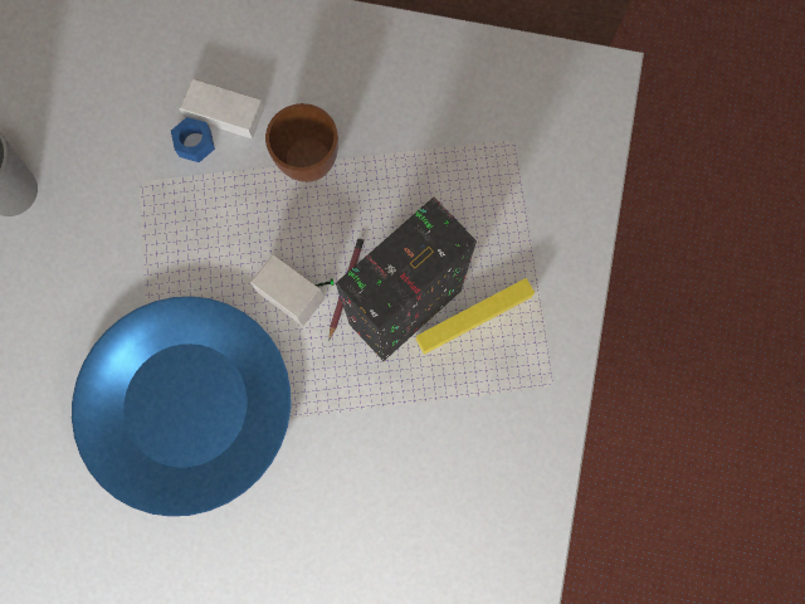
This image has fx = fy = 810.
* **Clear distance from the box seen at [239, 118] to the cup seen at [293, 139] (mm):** 32 millimetres
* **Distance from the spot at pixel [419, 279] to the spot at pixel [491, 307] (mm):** 175 millimetres
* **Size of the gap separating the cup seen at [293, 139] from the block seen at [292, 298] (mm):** 84 millimetres
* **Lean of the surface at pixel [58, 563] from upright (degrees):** 90 deg
